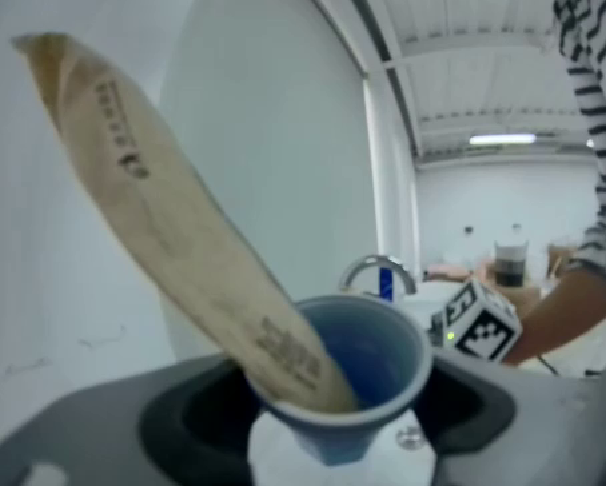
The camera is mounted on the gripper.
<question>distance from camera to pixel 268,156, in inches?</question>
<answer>roughly 21.2 inches</answer>
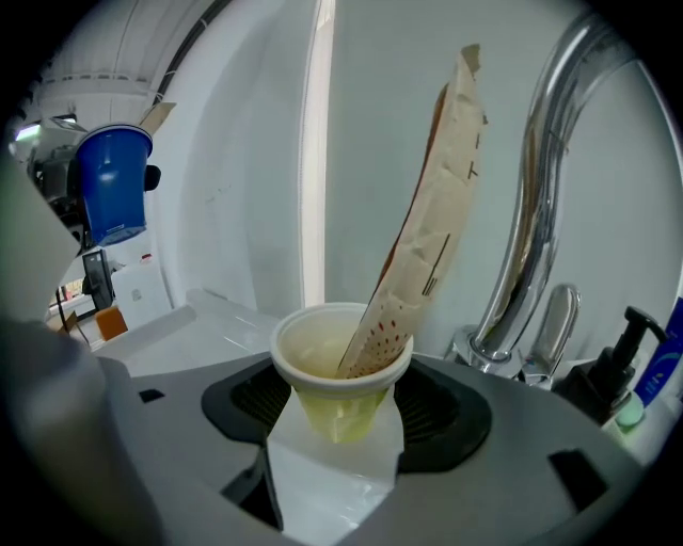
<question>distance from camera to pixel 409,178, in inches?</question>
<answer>roughly 9.4 inches</answer>
